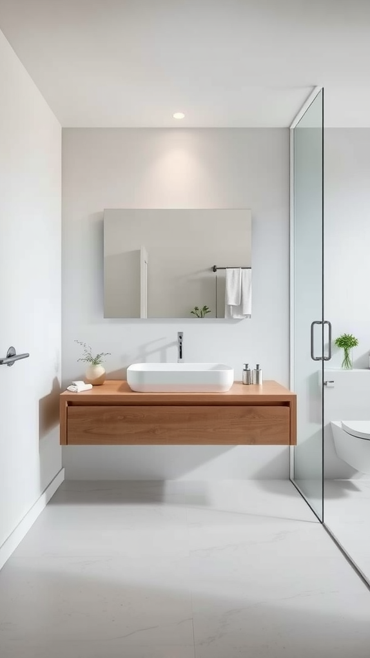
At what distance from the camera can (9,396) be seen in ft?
7.94

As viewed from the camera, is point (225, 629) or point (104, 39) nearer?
point (225, 629)

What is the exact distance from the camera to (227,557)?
2384 mm

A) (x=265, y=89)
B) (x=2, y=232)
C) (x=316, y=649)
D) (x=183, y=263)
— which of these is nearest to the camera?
(x=316, y=649)

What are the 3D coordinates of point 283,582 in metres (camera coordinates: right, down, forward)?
(0.44, 1.12, 2.16)

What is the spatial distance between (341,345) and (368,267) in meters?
0.60

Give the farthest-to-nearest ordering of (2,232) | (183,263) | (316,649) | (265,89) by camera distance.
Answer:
(183,263) > (265,89) > (2,232) > (316,649)

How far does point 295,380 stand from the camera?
3.41m

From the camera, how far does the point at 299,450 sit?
329cm

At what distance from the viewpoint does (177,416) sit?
2843mm

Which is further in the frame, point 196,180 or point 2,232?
point 196,180

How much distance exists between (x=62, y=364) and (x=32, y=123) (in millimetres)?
1590

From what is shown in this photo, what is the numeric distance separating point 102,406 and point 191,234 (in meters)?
1.35

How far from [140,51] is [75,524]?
2.54m

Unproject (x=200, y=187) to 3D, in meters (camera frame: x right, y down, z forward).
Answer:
(0.11, -1.00, 3.47)

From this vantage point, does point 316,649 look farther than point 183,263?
No

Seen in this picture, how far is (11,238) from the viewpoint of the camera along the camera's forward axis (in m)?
2.45

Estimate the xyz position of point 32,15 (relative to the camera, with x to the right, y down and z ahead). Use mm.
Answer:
(-671, -1378, 2157)

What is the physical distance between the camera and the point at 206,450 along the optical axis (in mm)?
3494

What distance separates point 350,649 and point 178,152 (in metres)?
3.01

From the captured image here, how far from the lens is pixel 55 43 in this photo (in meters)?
2.38

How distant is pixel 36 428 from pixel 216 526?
3.87ft

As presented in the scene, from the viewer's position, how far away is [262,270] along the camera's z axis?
351 centimetres
